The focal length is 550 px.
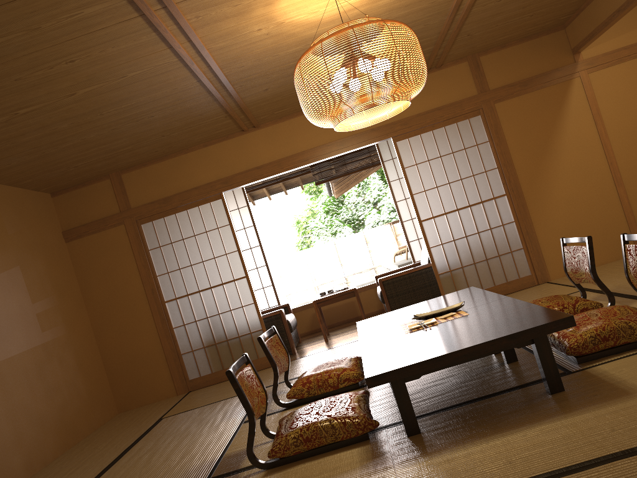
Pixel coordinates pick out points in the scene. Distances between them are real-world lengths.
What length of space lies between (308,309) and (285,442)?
188 inches

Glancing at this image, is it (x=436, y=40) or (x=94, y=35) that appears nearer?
(x=94, y=35)

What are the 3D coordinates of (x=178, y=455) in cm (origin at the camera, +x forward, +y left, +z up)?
(360, 92, -134)

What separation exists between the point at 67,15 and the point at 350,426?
2.51 metres

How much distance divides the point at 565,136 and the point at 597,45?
99 centimetres

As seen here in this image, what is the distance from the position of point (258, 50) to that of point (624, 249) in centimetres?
275

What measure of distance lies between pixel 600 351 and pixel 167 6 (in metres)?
2.95

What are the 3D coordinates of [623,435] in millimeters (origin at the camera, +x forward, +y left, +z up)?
(2020, -1117, -678)

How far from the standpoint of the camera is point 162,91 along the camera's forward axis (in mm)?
4149

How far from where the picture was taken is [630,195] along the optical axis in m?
5.70

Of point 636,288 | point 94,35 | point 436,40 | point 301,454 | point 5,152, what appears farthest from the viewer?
point 436,40

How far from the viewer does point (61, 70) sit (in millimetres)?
3328

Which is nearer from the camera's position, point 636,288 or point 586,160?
point 636,288

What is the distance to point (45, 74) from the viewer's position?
332 centimetres

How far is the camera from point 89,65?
133 inches

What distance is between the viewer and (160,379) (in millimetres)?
5949

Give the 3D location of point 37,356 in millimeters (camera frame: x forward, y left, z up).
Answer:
(4875, 2483, -939)

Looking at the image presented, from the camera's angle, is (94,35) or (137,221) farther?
(137,221)

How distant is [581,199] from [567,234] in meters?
0.39

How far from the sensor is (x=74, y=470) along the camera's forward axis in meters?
4.09

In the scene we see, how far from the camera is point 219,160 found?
591 cm

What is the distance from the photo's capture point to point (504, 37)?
5.53 meters

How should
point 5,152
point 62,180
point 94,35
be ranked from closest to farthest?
point 94,35
point 5,152
point 62,180
